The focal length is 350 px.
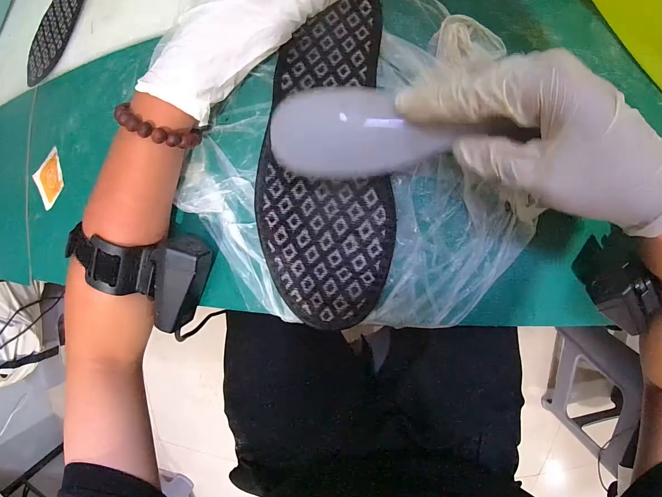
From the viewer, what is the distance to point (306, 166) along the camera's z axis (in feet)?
0.635

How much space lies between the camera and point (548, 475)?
3.149ft

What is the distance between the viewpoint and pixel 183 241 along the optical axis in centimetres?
20.9

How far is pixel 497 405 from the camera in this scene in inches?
13.96

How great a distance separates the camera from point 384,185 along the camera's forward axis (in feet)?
0.697

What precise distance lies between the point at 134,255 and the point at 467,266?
22.1 centimetres

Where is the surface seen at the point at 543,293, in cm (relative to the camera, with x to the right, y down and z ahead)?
(15.2, 3.2, 21.1)

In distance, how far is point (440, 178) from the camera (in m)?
0.208

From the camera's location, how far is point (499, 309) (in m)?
0.218

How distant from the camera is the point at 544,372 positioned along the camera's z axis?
3.058ft

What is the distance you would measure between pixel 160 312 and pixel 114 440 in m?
0.102

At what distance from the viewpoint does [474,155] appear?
0.162m

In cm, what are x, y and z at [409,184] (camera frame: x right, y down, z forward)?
(5.0, -4.1, 21.1)

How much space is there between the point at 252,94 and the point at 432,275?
175mm

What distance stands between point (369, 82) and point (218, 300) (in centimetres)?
18.8

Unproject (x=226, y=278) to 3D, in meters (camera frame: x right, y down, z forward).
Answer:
(-0.076, 0.022, 0.243)
